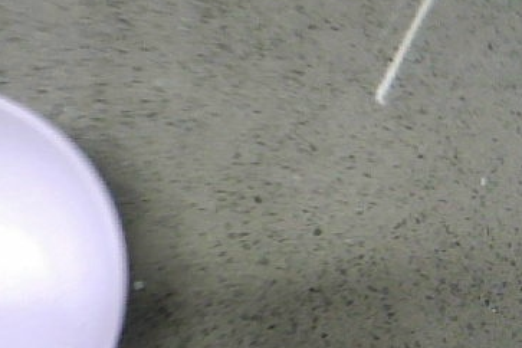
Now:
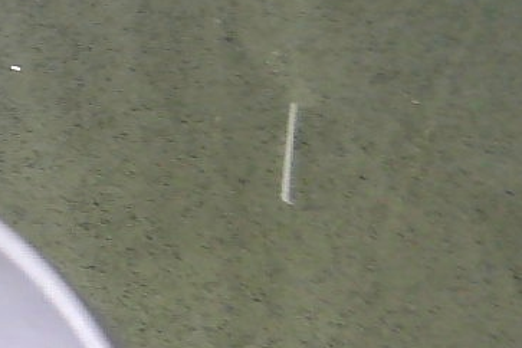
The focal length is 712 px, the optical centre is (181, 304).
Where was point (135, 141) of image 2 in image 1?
[346, 89]
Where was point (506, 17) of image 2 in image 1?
out of view
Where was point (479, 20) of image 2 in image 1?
out of view
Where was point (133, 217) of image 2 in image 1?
[345, 235]
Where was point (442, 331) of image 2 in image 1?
out of view
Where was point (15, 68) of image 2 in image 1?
out of view
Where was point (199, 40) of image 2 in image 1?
out of view
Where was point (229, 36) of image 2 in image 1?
out of view
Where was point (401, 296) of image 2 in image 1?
out of view
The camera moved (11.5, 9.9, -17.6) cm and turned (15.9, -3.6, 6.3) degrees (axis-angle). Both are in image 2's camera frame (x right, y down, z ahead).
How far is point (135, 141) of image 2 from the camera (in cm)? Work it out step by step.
Match in image 1: (346, 89)
Lens distortion: small
Corrected for the turn = (346, 89) rotated by (-15.9, 3.6, -6.3) degrees = (372, 272)
Disparity in x = 372 - 135 = 237 px
Pixels from centre = 372 - 181 = 191 px
Depth = (focal length * move right - pixels from centre * move ahead) / disparity = (712 * 11.5 - 191 * (-17.6)) / 237 = (8188 - (-3361.6)) / 237 = 11549.6 / 237 = 48.7 cm
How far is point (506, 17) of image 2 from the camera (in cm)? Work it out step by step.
Match in image 1: out of view, so can't triangulate
Depth by eye ~ 53.9 cm
